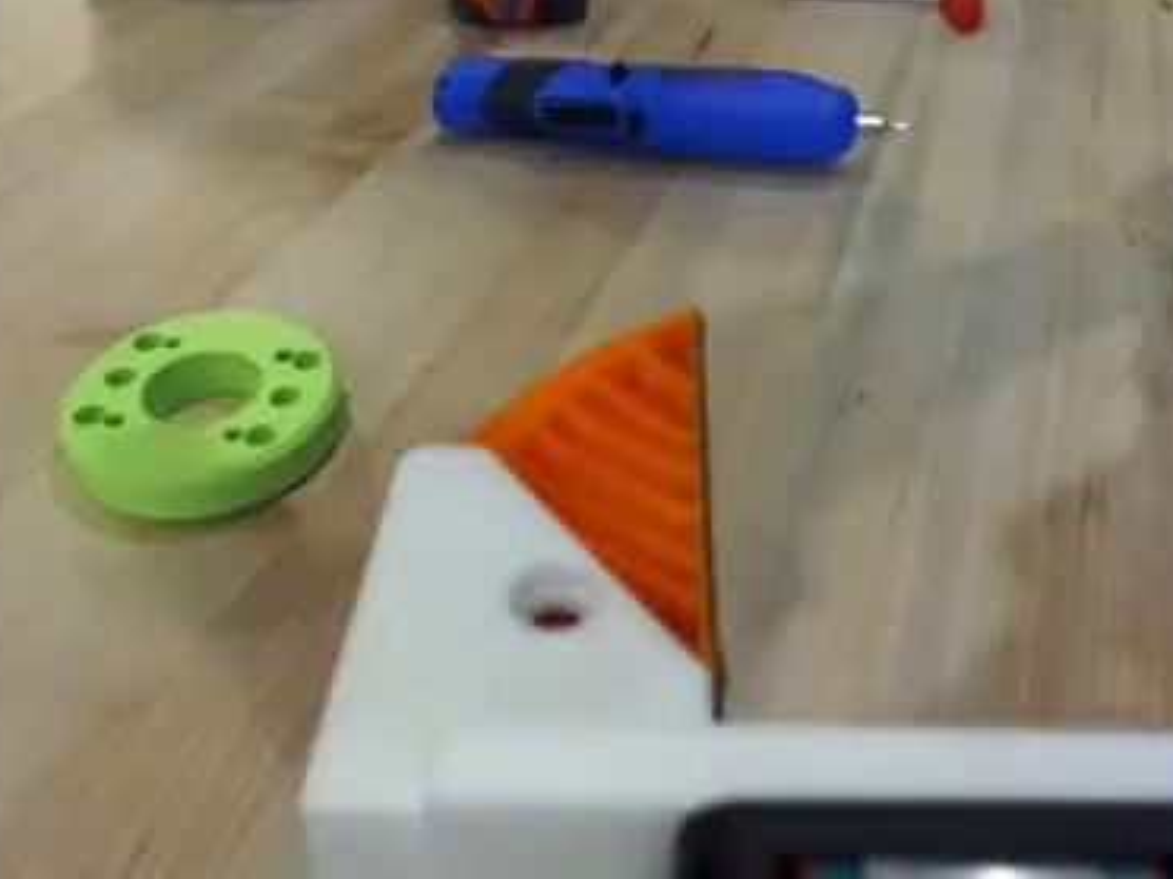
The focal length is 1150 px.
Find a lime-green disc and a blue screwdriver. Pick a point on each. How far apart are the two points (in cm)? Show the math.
Lime-green disc: at (200, 409), depth ≈ 40.3 cm
Blue screwdriver: at (659, 109), depth ≈ 54.0 cm
Offset in the image plane ≈ 20.3 cm
Depth offset = 54.0 - 40.3 = 13.7 cm
Distance = sqrt(offset in the image plane^2 + depth offset^2) = sqrt(20.3^2 + 13.7^2) = 24.5 cm
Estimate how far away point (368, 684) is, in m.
0.12
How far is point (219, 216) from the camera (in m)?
0.51
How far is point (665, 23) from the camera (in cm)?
70.1
